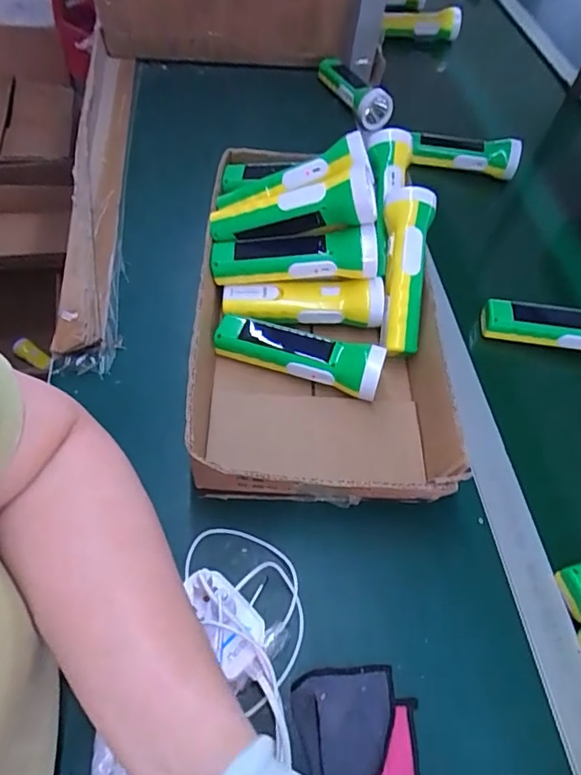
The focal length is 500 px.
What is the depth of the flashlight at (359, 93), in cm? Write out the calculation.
Edges: (324, 59), (384, 127)
Actual span ≈ 14.5 cm
Span in pixels = √((384 - 324)² + (127 - 59)²) = 91 px
Depth = focal length · actual span / span in pixels = 500 · 14.5 / 91 = 79.7 cm
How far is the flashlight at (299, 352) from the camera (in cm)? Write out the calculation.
Edges: (215, 330), (380, 375)
Actual span ≈ 17.0 cm
Span in pixels = √((380 - 215)² + (375 - 330)²) = 171 px
Depth = focal length · actual span / span in pixels = 500 · 17.0 / 171 = 49.7 cm
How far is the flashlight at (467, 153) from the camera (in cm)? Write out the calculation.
Edges: (411, 154), (520, 160)
Actual span ≈ 16.3 cm
Span in pixels = √((520 - 411)² + (160 - 154)²) = 109 px
Depth = focal length · actual span / span in pixels = 500 · 16.3 / 109 = 74.8 cm
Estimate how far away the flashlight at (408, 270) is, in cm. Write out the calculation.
Edges: (410, 185), (408, 355)
Actual span ≈ 17.3 cm
Span in pixels = √((410 - 408)² + (355 - 185)²) = 170 px
Depth = focal length · actual span / span in pixels = 500 · 17.3 / 170 = 50.9 cm
